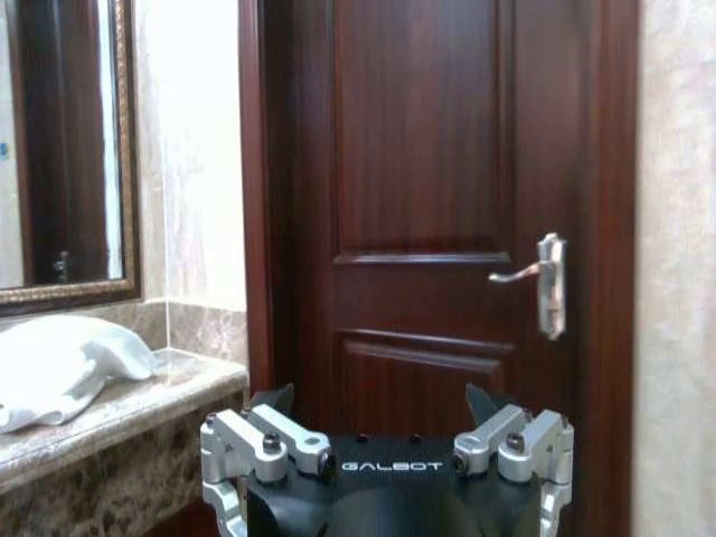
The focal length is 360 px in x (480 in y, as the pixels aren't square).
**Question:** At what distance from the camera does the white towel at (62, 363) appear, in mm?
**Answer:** 721 mm

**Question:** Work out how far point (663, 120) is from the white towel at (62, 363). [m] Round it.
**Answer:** 1.09 m

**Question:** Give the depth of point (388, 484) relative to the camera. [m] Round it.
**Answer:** 0.11 m

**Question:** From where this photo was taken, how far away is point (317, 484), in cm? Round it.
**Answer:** 12 cm

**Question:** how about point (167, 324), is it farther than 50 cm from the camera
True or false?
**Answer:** True

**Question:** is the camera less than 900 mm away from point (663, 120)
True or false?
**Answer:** True

